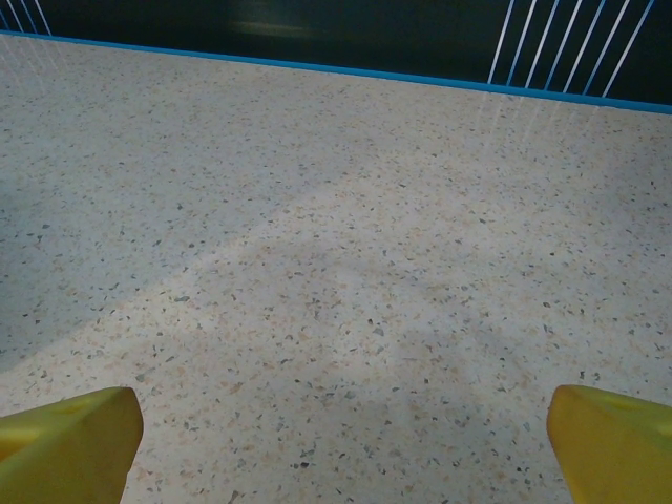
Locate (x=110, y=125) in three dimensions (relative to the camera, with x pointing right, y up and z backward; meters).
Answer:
(-0.180, 0.104, -0.324)

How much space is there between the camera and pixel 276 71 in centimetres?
39.8

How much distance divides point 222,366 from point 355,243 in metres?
0.10

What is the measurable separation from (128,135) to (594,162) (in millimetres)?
354

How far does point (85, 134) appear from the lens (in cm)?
31.4

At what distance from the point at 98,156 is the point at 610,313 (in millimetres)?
341

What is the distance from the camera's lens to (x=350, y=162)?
29.7 centimetres

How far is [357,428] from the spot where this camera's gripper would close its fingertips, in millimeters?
84

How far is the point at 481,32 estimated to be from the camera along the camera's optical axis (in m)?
0.39

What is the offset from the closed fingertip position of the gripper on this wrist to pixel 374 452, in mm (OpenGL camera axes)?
(13, -43, -69)

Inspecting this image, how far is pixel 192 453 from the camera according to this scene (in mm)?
160

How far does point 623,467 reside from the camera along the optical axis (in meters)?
0.07

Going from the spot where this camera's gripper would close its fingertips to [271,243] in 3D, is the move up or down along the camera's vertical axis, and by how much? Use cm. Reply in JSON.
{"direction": "up", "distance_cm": 4.2}

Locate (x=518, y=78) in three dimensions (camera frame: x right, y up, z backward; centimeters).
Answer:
(18.0, 17.8, -40.7)

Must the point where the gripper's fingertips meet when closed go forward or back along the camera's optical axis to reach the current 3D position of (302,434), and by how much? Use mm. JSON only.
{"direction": "forward", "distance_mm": 74}

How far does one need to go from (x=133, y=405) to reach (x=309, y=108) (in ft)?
0.99

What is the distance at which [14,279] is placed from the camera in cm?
21.7

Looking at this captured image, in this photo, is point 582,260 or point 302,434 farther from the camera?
point 582,260

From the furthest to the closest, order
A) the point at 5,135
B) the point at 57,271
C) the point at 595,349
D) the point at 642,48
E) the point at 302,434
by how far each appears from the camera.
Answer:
the point at 642,48 > the point at 5,135 > the point at 57,271 > the point at 595,349 > the point at 302,434

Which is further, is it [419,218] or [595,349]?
[419,218]

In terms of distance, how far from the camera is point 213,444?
16.3cm

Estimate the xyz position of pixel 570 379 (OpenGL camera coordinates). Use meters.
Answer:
(0.106, -0.056, -0.185)

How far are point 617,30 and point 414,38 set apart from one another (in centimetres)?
17.9

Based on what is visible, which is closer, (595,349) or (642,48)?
(595,349)

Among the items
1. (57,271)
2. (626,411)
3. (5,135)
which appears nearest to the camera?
(626,411)

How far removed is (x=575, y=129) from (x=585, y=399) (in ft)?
1.06

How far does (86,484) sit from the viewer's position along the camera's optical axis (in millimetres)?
76
